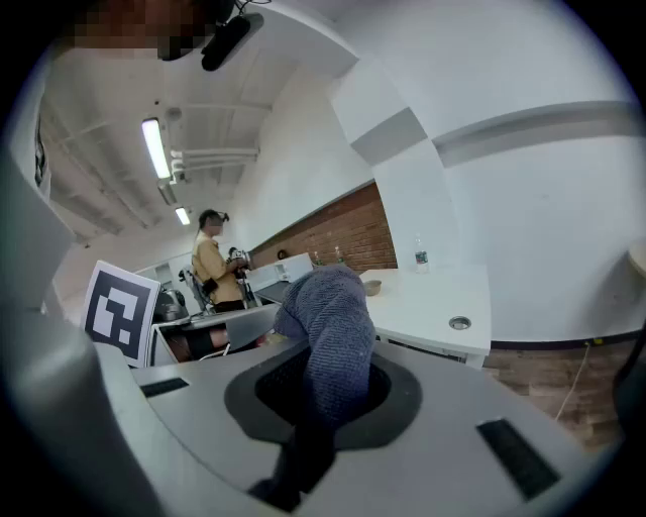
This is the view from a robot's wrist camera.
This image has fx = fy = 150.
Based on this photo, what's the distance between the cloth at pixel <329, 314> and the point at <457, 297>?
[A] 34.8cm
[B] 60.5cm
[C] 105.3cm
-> [B] 60.5cm
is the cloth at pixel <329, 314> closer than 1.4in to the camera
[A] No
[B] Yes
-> [A] No
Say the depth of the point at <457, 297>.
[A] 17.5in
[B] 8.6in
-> [A] 17.5in
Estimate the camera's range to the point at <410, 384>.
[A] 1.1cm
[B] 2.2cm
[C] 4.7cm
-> [C] 4.7cm
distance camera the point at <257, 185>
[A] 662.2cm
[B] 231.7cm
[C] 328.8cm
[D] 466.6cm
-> [B] 231.7cm
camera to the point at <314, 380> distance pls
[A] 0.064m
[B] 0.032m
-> [A] 0.064m
